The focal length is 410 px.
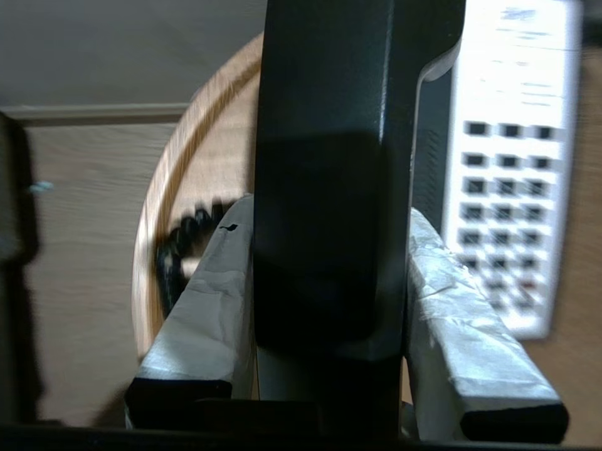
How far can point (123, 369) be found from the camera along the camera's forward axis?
0.78 metres

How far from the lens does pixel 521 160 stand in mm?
254

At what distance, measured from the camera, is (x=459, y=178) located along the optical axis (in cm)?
24.6

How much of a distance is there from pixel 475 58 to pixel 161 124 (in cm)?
70.6

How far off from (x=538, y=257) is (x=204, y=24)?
426mm

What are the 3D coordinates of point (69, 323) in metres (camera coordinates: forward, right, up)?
(0.762, -0.452, -0.191)

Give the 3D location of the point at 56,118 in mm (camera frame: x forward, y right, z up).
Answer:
(746, -466, 203)

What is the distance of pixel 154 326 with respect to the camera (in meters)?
0.24

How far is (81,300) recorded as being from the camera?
2.529ft

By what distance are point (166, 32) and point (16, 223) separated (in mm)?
424

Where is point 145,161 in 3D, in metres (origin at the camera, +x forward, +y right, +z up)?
(0.810, -0.319, 0.130)

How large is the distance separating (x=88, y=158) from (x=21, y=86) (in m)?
0.21

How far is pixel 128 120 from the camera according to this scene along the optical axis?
31.09 inches

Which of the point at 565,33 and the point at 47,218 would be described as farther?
the point at 47,218

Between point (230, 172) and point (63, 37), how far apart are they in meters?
0.36

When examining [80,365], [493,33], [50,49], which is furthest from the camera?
[80,365]

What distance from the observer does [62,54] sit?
506mm

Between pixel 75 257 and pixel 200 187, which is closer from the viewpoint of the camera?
pixel 200 187

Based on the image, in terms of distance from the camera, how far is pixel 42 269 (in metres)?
0.76

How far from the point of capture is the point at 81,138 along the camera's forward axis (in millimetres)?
782

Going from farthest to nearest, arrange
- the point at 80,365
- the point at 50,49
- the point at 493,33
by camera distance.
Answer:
the point at 80,365
the point at 50,49
the point at 493,33

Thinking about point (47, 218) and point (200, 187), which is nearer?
point (200, 187)

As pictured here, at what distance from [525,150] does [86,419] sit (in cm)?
87.6
